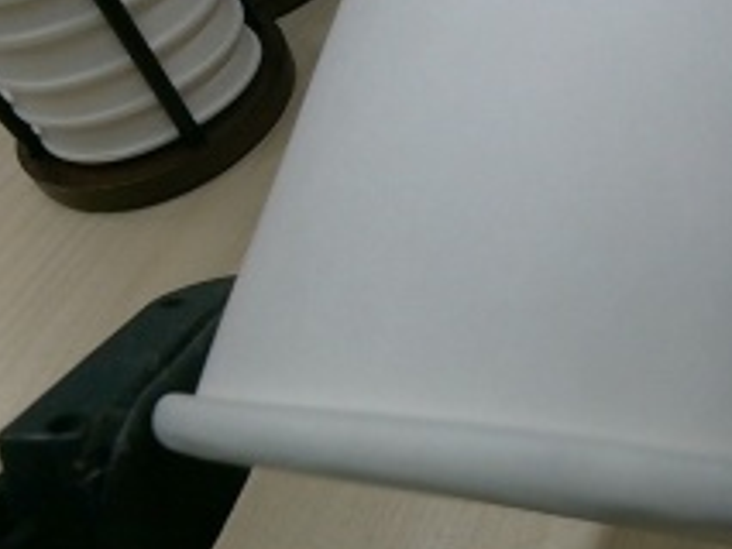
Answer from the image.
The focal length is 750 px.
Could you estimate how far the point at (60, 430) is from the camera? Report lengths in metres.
Depth: 0.070m.
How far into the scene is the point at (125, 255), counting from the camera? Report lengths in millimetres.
Roughly 262mm from the viewpoint.
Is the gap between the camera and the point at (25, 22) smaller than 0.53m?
yes
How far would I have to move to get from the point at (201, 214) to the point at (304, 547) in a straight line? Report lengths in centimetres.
They're about 12.6cm apart.
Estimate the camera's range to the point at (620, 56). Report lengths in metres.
0.050m.
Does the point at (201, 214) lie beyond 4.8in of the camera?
yes
